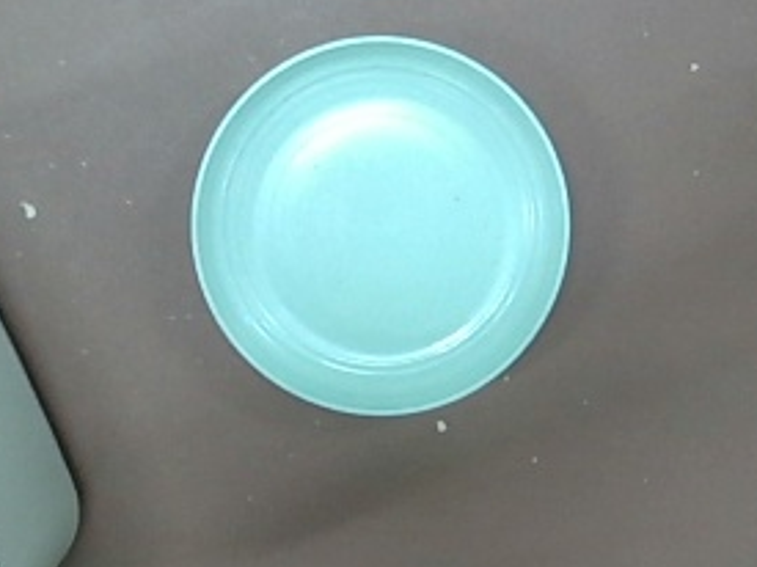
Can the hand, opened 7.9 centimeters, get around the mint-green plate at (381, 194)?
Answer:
No.
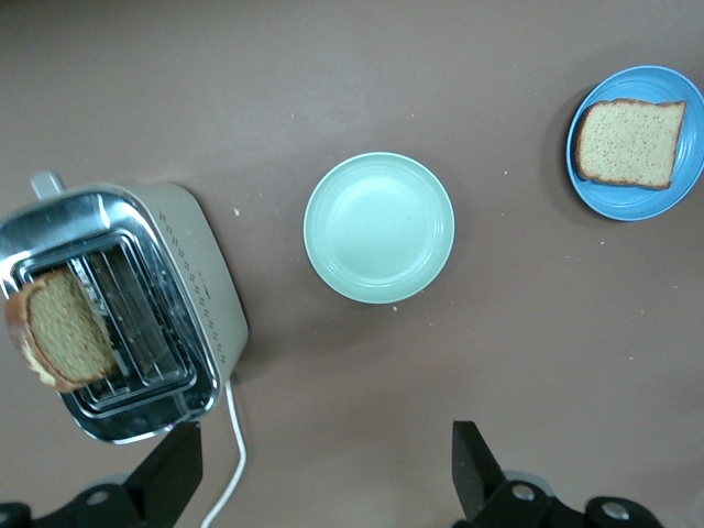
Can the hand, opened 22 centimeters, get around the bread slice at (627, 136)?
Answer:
Yes.
